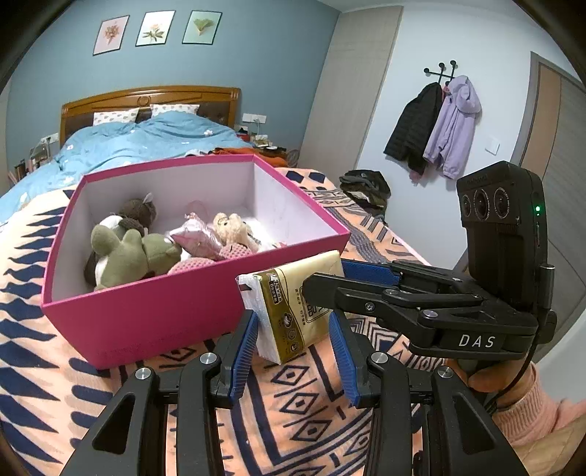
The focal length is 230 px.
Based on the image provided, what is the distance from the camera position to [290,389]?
190 millimetres

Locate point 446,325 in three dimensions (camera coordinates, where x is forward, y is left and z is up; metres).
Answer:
(0.083, -0.069, -0.030)

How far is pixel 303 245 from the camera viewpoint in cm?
19.4

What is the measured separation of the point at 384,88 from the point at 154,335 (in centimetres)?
198.6

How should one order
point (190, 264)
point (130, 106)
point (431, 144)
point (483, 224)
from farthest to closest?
1. point (130, 106)
2. point (431, 144)
3. point (190, 264)
4. point (483, 224)

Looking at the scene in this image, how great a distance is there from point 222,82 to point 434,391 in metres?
2.276

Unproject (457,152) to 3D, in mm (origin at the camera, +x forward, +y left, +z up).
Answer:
(950, -946, 617)

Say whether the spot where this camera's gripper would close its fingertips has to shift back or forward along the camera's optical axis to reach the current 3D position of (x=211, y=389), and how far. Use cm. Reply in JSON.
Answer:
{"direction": "back", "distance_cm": 6.5}

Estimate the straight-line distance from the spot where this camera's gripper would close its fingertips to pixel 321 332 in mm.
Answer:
20

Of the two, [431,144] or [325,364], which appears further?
[431,144]

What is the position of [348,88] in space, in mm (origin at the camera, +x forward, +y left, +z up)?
(1556, -485, 1518)

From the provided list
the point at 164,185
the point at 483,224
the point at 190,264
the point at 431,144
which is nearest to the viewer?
the point at 483,224

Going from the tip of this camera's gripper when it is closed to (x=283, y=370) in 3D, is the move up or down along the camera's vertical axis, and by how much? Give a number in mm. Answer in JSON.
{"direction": "down", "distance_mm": 76}

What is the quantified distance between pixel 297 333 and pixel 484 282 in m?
0.135

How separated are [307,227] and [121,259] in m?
0.216

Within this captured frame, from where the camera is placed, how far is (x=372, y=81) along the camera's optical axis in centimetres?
134.5

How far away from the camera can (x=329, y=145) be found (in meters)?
1.929

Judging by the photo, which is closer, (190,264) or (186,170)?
(190,264)

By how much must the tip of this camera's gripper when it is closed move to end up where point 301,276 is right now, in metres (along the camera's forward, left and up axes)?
(-0.004, -0.004, 0.025)

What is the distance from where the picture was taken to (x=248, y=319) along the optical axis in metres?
0.108

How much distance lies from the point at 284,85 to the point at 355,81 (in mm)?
706

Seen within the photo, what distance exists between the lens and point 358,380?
0.069 m

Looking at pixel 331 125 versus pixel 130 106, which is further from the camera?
pixel 331 125

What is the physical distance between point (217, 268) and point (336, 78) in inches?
91.01

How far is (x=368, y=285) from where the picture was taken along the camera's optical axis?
0.377ft

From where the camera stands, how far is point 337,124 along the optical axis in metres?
1.782

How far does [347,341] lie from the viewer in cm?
8.9
